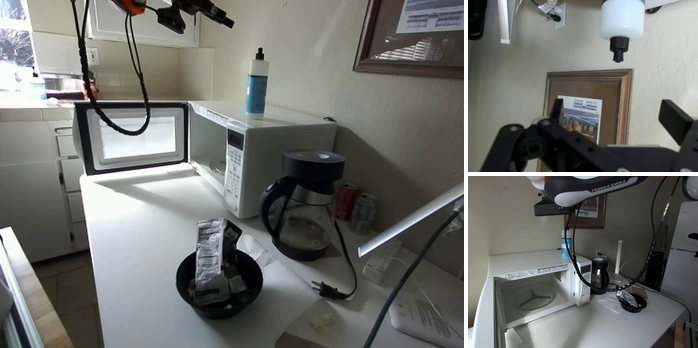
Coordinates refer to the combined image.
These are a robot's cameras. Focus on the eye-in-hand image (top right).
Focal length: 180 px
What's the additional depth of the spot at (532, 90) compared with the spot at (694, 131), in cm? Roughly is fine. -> around 82 cm
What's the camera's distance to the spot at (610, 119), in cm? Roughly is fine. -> around 57 cm
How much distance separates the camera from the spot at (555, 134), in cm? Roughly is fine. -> around 10 cm
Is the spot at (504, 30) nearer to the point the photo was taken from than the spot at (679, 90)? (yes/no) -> no
